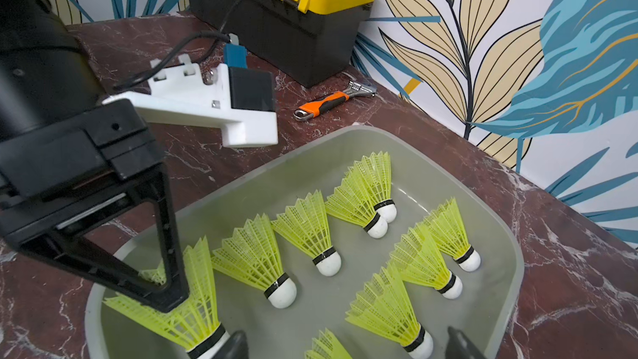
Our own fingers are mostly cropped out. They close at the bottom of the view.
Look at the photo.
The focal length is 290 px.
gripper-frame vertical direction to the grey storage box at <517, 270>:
down
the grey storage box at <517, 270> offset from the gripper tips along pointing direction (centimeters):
16.2
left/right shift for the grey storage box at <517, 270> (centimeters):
right 17.3
